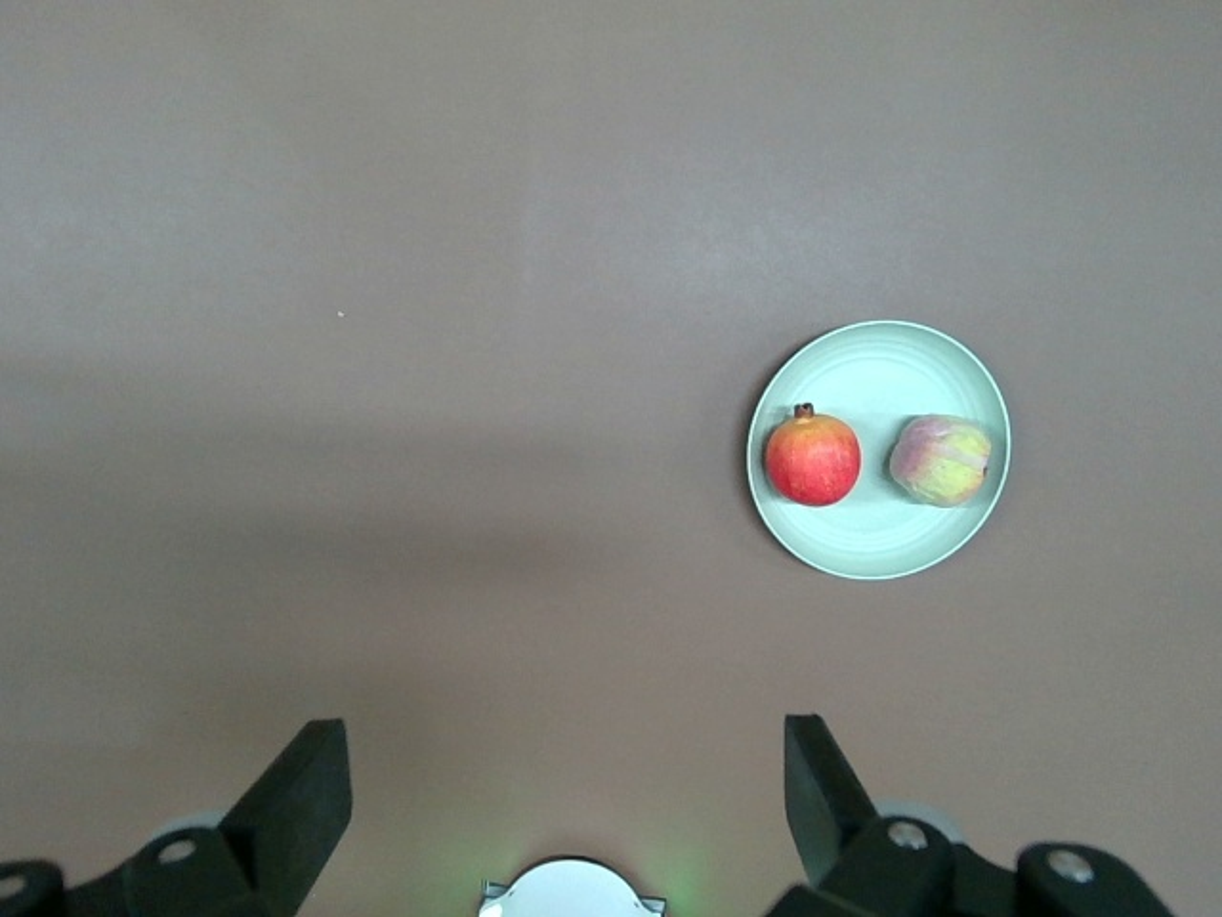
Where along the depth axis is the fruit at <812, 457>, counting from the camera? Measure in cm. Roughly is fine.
The camera is 58 cm from the fruit at <812, 457>.
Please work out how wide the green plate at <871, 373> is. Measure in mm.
The green plate at <871, 373>: about 224 mm.
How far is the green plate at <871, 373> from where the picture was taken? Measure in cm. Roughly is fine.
Approximately 64 cm.
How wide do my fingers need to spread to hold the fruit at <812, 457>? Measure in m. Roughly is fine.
roughly 0.08 m
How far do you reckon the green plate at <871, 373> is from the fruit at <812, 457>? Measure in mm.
Around 111 mm.
